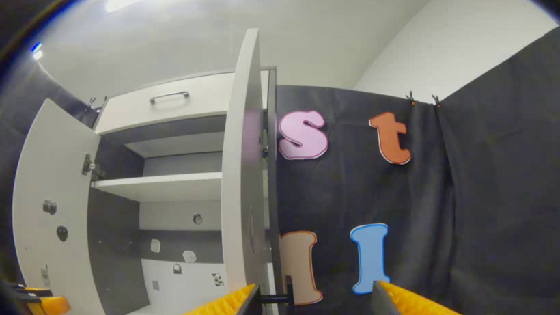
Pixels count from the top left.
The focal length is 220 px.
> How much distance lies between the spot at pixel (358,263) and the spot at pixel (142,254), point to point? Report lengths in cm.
Just about 79.1 cm.
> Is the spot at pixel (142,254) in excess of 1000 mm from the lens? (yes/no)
No.
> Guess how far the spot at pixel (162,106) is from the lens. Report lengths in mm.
The spot at pixel (162,106) sits about 507 mm away.
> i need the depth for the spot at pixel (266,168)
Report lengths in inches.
The spot at pixel (266,168) sits about 17.2 in away.
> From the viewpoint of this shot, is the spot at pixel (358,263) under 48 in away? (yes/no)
Yes.
